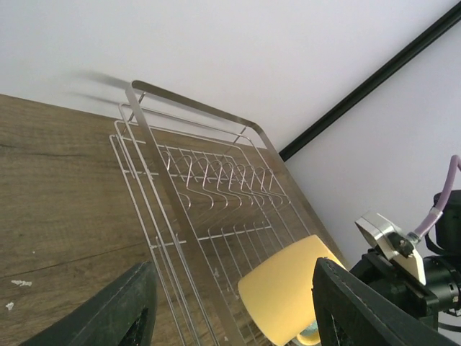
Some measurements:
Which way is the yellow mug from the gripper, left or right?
right
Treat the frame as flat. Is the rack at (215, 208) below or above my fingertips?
above
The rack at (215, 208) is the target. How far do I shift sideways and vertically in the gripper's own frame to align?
left by 1.3 inches and down by 7.5 inches
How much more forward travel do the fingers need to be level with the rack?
13.9 inches
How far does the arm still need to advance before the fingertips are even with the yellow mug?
5.3 inches
